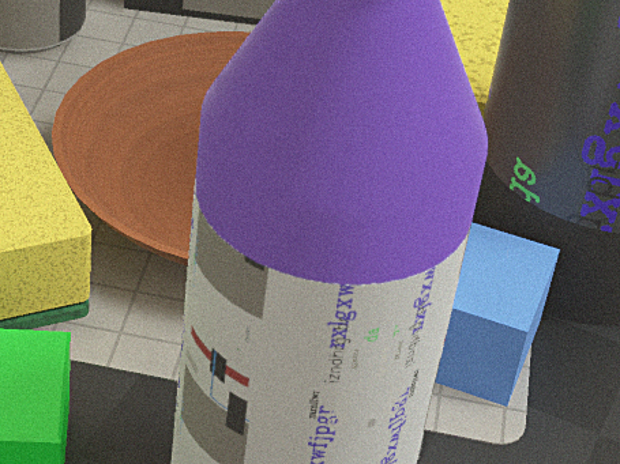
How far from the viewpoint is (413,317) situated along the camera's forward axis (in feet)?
1.187

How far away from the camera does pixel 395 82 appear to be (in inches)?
12.98

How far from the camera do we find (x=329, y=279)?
1.135 ft

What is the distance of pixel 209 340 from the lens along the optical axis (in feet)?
1.231

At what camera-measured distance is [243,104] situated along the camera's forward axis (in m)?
0.341

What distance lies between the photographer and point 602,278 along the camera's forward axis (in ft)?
1.702

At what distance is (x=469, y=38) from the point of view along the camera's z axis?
2.020 feet

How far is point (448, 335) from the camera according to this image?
48.8 cm
